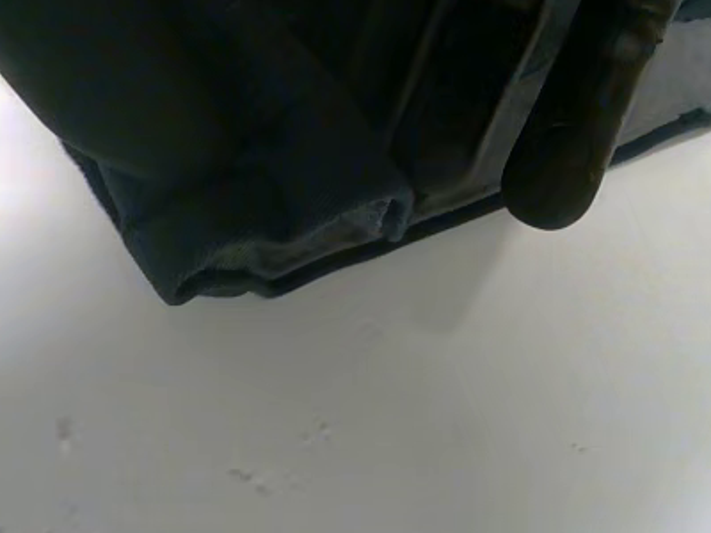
For this image, determine the depth of point [288, 327]. Use mm.

approximately 135 mm

Of point [539, 425] and point [710, 105], which is a longer way from the camera?

point [710, 105]

Looking at this photo, is point [157, 503] or point [479, 336] farther from where the picture was taken?

point [479, 336]

Point [288, 327] to point [64, 160], how far? Use mm.

approximately 55 mm

In this picture, how far from the camera is point [64, 160]? Use mm.

approximately 134 mm

Roughly how far is point [75, 445] from point [710, 105] in the actual scene? Use mm.

approximately 176 mm

Tell me the distance from the viewpoint to point [75, 445]. Use mm.

approximately 119 mm

Please estimate how far point [539, 425] lies from point [479, 336]. Use mm.

approximately 21 mm

